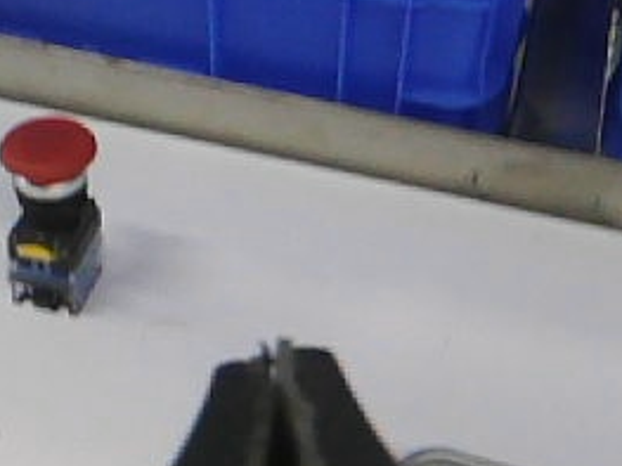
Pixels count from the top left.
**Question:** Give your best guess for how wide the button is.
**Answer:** Approx. 35 mm

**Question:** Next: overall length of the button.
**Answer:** Approx. 84 mm

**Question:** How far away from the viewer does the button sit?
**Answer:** Approx. 464 mm

